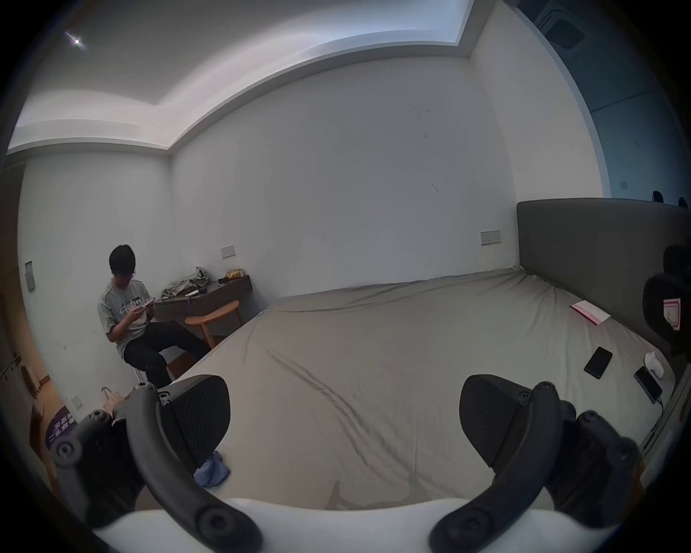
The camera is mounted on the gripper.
**Question:** Which is farther from the spot the photo was taken from, the surface at column 199, row 236 or the surface at column 453, row 321?
**Answer:** The surface at column 199, row 236

**Question:** How far away from the viewer does the surface at column 461, row 239 sit? A rough figure will do. Write numbers in words.
**Answer:** One hundred thirty centimetres

**Question:** depth from camera for the surface at column 211, row 235
A rough figure will do. Write numbers in words.
**Answer:** One hundred sixty-eight centimetres

